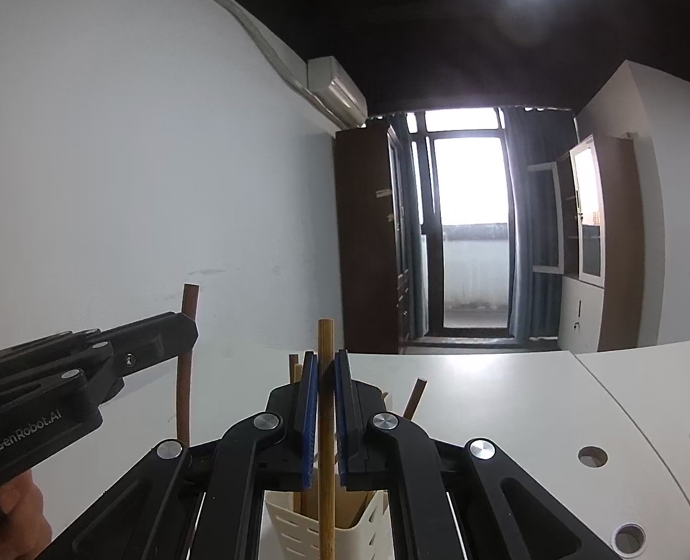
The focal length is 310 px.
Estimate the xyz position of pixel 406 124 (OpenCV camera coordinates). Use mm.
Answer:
(680, -1696, 3040)

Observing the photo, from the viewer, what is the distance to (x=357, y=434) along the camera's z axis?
8.0cm

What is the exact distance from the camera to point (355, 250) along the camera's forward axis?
233.1 centimetres

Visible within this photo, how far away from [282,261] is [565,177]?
2.465m

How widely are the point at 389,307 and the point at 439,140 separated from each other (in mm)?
1995

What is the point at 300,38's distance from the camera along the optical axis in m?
1.680

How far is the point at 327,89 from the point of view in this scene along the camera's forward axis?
184.4 centimetres

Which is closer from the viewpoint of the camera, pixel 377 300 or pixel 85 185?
pixel 85 185

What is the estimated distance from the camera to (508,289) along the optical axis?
299.3 centimetres

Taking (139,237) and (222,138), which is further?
(222,138)

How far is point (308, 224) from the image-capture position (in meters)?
1.886

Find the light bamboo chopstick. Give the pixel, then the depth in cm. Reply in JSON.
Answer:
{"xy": [325, 463], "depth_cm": 10.8}

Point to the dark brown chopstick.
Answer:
[186, 378]

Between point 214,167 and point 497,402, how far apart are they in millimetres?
1206

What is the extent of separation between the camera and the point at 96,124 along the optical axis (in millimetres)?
571

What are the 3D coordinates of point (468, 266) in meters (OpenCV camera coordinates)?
(1.321, -0.151, 3.137)

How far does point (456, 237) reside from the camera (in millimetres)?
3139

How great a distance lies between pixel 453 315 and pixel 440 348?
1.738 feet

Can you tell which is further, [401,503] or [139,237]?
[139,237]
